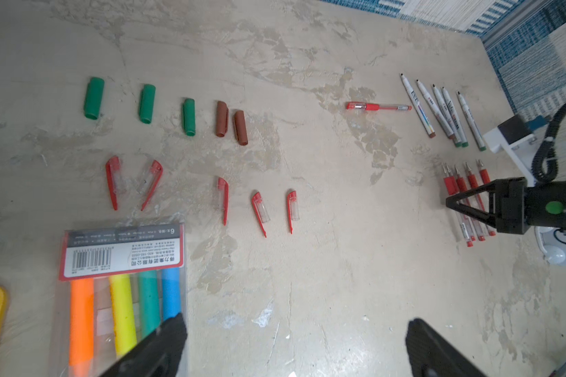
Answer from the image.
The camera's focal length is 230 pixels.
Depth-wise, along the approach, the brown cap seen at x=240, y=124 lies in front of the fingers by 24cm.
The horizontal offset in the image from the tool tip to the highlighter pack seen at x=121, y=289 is 15cm to the left.
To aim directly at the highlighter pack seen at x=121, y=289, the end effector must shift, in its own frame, down.
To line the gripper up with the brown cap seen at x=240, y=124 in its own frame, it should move 7cm to the left and 4cm up.
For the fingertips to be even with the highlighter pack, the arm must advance 8cm.
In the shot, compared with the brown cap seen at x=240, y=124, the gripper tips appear lower.
